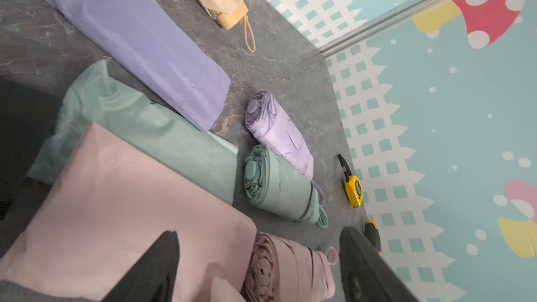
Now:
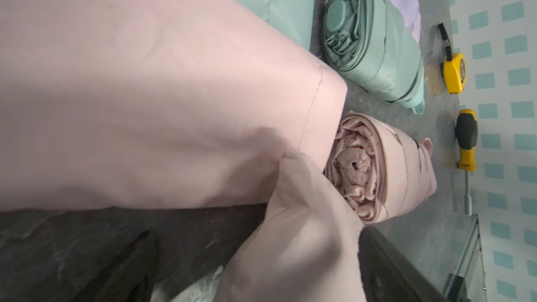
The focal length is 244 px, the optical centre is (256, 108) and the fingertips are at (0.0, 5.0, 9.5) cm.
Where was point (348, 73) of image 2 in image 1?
[258, 205]
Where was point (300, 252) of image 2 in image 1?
out of view
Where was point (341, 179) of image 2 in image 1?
[255, 282]
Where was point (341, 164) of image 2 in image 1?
[254, 271]
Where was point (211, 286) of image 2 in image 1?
out of view
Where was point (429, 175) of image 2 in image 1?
[325, 278]
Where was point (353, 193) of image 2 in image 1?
[261, 292]
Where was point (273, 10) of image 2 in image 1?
[211, 174]
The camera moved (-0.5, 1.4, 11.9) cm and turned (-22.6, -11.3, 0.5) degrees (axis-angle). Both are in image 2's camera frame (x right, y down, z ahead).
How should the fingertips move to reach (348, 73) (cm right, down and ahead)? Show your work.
Match in image 1: (258, 205)
Lens distortion: small
With the camera's turn undone = (258, 205) rotated by (22.6, 11.3, -0.5) degrees = (306, 104)
Disparity in x = 306 - 348 = -42 px
Pixels from centre = 306 - 256 = 50 px
Depth = (focal length * move right - pixels from centre * move ahead) / disparity = (244 * (-0.5) - 50 * 11.9) / (-42) = (-122 - 595) / (-42) = -717 / (-42) = 17.1 cm
Right of the camera ≈ 6.4 cm
Down from the camera ≈ -2.3 cm
Offset = (right, down, depth) - fingertips = (6.4, -2.3, 17.1) - (0.0, 5.0, 9.5) = (6.4, -7.3, 7.6) cm
Between the fingers? no
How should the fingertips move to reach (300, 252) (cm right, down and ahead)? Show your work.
Match in image 1: out of view, so can't triangulate
Depth by eye ≈ 11.0 cm
Right of the camera ≈ 2.0 cm
Down from the camera ≈ 6.1 cm
Offset = (right, down, depth) - fingertips = (2.0, 6.1, 11.0) - (0.0, 5.0, 9.5) = (2.0, 1.1, 1.5) cm
Between the fingers? maybe
